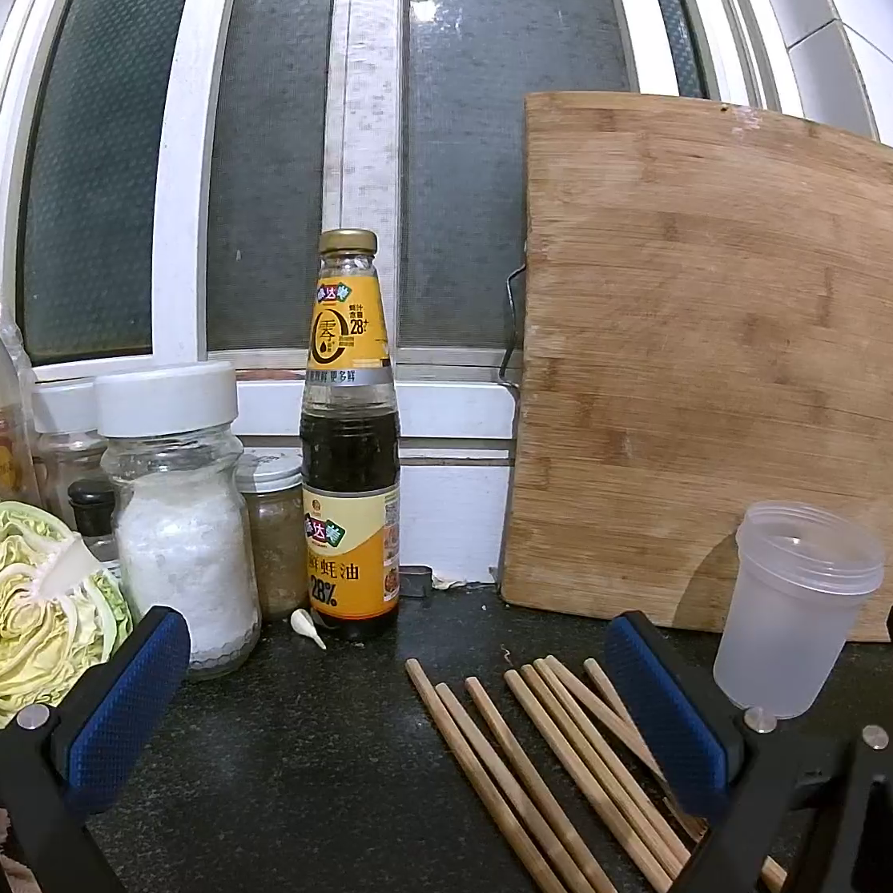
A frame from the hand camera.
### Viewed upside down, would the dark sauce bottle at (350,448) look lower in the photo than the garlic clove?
Yes.

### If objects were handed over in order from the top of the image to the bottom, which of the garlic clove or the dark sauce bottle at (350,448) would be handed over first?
The dark sauce bottle.

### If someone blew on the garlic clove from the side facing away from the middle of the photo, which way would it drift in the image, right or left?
Right.

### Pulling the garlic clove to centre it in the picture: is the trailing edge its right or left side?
Left.

